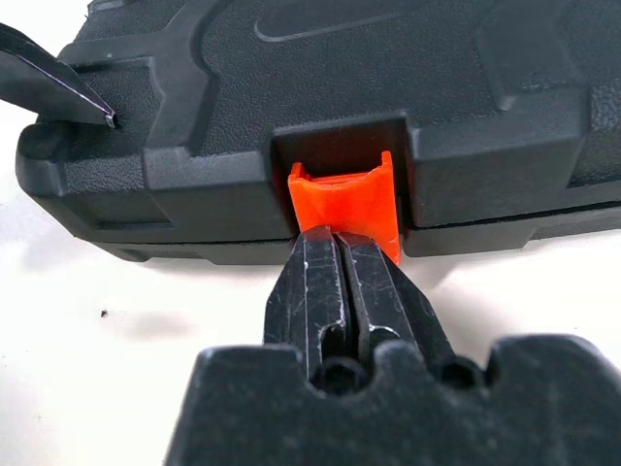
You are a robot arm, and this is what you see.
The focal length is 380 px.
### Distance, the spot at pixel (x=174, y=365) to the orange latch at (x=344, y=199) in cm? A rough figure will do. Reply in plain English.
The real-world distance between the spot at pixel (x=174, y=365) and the orange latch at (x=344, y=199) is approximately 9 cm.

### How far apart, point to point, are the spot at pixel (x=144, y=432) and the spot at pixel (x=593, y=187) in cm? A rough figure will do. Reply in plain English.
The real-world distance between the spot at pixel (x=144, y=432) and the spot at pixel (x=593, y=187) is approximately 15 cm.

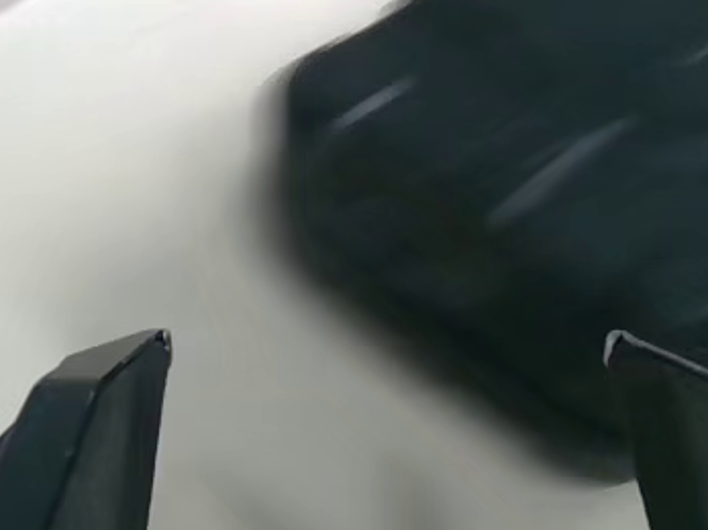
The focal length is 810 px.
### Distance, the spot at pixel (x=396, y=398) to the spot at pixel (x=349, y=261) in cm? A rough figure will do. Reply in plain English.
The real-world distance between the spot at pixel (x=396, y=398) and the spot at pixel (x=349, y=261) is approximately 3 cm.

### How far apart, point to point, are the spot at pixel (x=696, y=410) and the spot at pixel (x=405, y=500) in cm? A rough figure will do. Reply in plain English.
The real-world distance between the spot at pixel (x=696, y=410) and the spot at pixel (x=405, y=500) is approximately 10 cm.

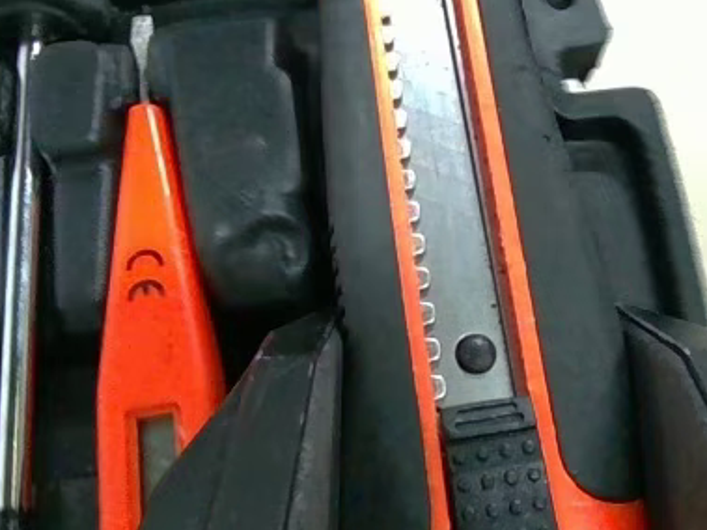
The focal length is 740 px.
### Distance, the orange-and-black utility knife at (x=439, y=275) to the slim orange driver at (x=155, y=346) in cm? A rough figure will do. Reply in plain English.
The real-world distance between the orange-and-black utility knife at (x=439, y=275) and the slim orange driver at (x=155, y=346) is approximately 4 cm.

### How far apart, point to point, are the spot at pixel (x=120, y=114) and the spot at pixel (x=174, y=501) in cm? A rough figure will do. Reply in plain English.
The real-world distance between the spot at pixel (x=120, y=114) and the spot at pixel (x=174, y=501) is approximately 7 cm.

